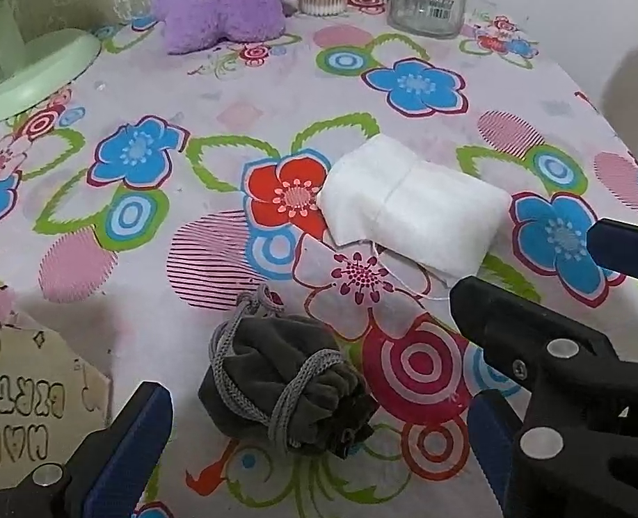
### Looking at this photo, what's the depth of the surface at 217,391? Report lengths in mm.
150 mm

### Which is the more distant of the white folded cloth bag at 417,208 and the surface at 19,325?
The white folded cloth bag at 417,208

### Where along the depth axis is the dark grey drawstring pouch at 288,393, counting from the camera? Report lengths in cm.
14.2 cm

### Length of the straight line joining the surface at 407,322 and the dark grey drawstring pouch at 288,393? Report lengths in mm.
77 mm

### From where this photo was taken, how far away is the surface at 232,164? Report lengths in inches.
10.4 in

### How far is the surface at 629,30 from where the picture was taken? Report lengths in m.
0.490 m

